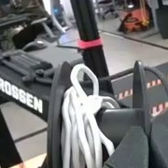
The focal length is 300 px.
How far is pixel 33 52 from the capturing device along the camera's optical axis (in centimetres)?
141.0

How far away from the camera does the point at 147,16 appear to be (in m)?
5.045

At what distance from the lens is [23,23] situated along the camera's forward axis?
3565 mm

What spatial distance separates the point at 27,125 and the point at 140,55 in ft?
5.926

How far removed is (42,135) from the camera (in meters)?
2.740

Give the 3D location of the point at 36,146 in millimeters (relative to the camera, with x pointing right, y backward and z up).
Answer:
(-383, -2570, -515)

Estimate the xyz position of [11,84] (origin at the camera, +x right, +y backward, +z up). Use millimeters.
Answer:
(-88, -387, -1)

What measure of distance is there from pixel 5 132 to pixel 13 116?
2.284 m

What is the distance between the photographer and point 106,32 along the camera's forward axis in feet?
19.003

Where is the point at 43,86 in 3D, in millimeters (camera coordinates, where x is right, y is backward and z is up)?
(-49, -385, -3)

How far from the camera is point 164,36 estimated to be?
456.9cm

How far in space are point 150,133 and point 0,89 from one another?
1.102 feet

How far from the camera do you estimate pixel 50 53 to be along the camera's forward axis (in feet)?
4.293

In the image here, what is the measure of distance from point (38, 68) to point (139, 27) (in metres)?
5.017

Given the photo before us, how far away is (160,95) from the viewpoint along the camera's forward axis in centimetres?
269.3

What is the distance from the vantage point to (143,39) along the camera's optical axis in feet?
15.479
